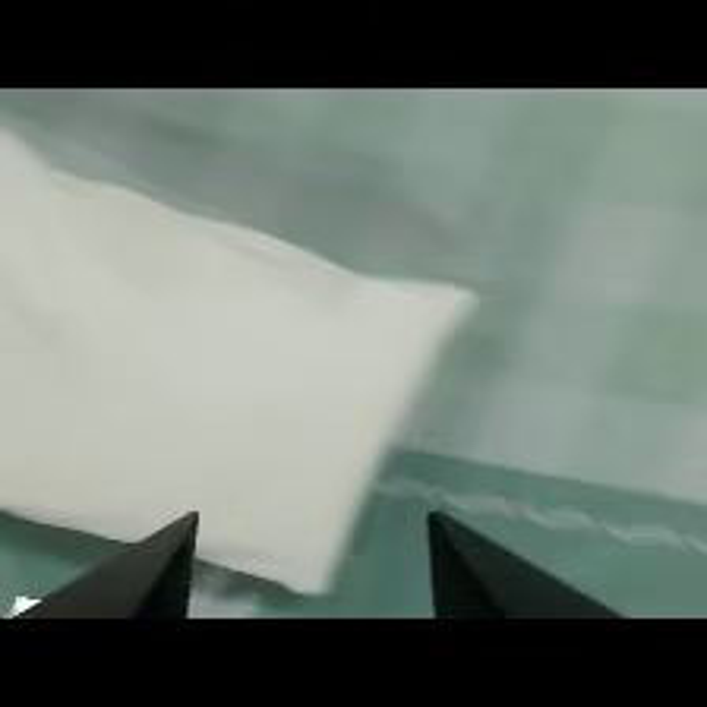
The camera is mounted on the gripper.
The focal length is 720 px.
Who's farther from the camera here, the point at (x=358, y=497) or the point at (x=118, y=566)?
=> The point at (x=358, y=497).
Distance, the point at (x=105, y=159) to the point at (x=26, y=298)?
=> Roughly 74 millimetres.
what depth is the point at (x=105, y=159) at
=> Roughly 328 millimetres.
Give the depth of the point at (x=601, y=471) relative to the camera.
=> Roughly 294 millimetres.
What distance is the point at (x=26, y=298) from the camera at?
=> Roughly 340 millimetres.
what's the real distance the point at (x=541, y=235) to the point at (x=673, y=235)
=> Roughly 47 millimetres.
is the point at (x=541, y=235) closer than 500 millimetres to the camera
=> Yes.
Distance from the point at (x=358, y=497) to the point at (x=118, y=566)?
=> Roughly 179 millimetres.
